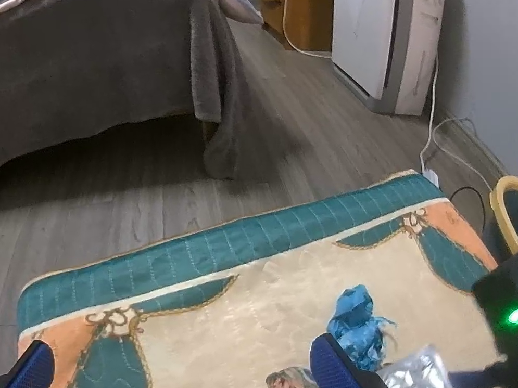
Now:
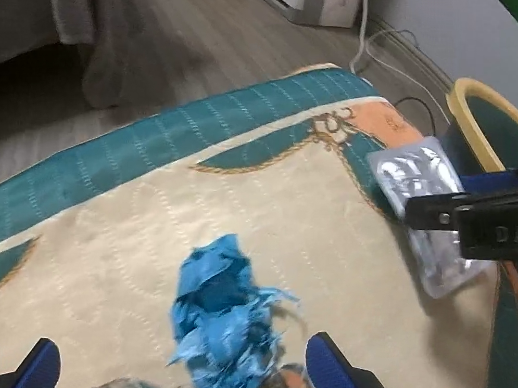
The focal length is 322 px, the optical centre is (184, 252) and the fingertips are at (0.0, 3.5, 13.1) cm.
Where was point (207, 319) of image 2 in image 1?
[350, 330]
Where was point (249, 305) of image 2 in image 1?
[372, 323]
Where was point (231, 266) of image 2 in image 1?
[364, 301]
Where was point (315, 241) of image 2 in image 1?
[401, 294]
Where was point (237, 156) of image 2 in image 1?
[359, 239]
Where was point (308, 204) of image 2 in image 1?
[398, 271]
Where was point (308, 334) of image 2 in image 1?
[398, 348]
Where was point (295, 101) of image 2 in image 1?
[392, 202]
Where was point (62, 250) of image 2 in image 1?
[254, 286]
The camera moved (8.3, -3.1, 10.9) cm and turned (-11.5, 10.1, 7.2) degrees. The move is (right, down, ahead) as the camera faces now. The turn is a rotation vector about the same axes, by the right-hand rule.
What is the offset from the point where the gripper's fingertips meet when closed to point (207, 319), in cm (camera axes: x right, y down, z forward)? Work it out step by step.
In image 1: (350, 330)
Lens distortion: too large to triangulate
Depth by eye ≈ 14.3 cm
Right of the camera = (x − centre x) × depth ÷ focal length = (207 − 184) × 14.3 ÷ 322 = 1.0 cm
Down from the camera = (y − centre y) × depth ÷ focal length = (319 − 252) × 14.3 ÷ 322 = 3.0 cm
From the fingertips = (right, down, depth) − fingertips = (1.0, 3.0, 14.3) − (0.0, 3.5, 13.1) = (1.0, -0.5, 1.2) cm
Between the fingers? maybe
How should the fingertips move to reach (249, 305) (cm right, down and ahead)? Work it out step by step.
In image 1: (372, 323)
Lens distortion: too large to triangulate
Depth by eye ≈ 14.1 cm
Right of the camera = (x − centre x) × depth ÷ focal length = (249 − 184) × 14.1 ÷ 322 = 2.8 cm
Down from the camera = (y − centre y) × depth ÷ focal length = (305 − 252) × 14.1 ÷ 322 = 2.3 cm
From the fingertips = (right, down, depth) − fingertips = (2.8, 2.3, 14.1) − (0.0, 3.5, 13.1) = (2.8, -1.2, 1.0) cm
Between the fingers? maybe
